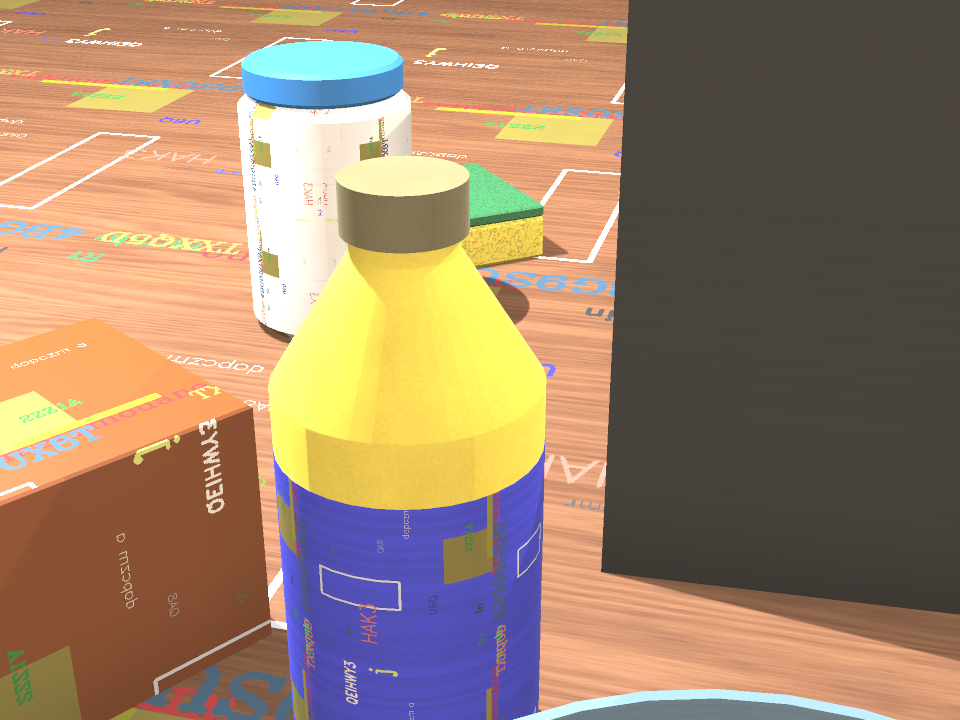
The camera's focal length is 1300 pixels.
Hey, which is nearer the camera, the bottle near <409, 468> or the jar near <301, 155>? Answer in a sentence.

Between the bottle near <409, 468> and the jar near <301, 155>, the one closer to the camera is the bottle.

Which would the camera see as farther away: the spot at pixel <381, 423> or the spot at pixel <249, 56>? Answer in a sentence.

In this photo, of the spot at pixel <381, 423> and the spot at pixel <249, 56>, the more distant one is the spot at pixel <249, 56>.

How much is the distance from the spot at pixel <113, 316> to the jar near <301, 155>? Answer in a sentence.

The spot at pixel <113, 316> and the jar near <301, 155> sit about 142 millimetres from each other.

Let me check the distance from the spot at pixel <381, 423> to the bottle near <409, 468>. Answer in a sentence.

The segment joining the spot at pixel <381, 423> and the bottle near <409, 468> has a length of 12 millimetres.

Distance of the spot at pixel <54, 315> from the lens? Answer in a sentence.

The image puts the spot at pixel <54, 315> at a depth of 636 millimetres.

is the spot at pixel <653, 397> behind the spot at pixel <433, 384> depth-wise
Answer yes or no.

yes

Estimate depth: the spot at pixel <113, 316>. Answer in a sentence.

Relative to the camera, the spot at pixel <113, 316> sits at a depth of 635 millimetres.

